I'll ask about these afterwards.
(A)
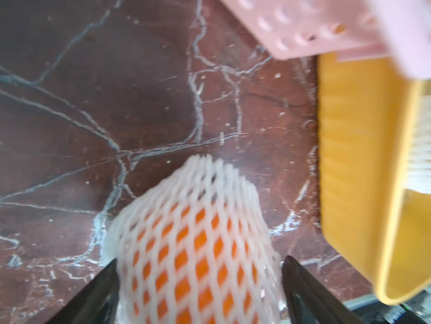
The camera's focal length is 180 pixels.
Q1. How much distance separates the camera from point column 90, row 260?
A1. 12.4 cm

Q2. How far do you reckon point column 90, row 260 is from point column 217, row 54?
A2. 15.9 cm

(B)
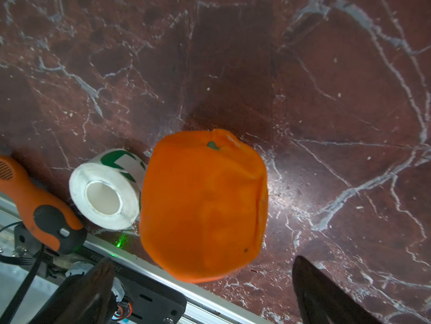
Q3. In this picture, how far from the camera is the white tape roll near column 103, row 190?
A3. 12.5 cm

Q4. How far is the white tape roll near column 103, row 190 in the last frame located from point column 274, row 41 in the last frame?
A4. 14.1 cm

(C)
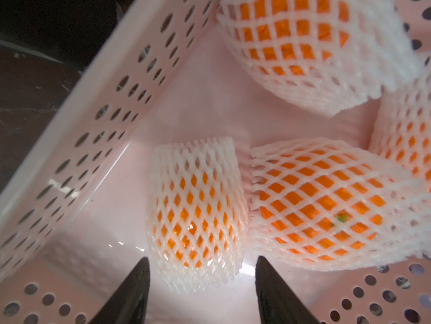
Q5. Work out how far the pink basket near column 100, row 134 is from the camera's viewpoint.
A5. 8.9 cm

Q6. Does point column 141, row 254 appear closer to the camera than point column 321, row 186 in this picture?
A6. no

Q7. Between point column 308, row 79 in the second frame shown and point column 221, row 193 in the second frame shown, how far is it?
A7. 8.4 cm

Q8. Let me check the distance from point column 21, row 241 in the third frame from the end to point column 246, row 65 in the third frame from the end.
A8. 17.9 cm

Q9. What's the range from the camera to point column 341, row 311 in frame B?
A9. 6.7 cm

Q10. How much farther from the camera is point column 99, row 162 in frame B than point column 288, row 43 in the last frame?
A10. 2.4 cm

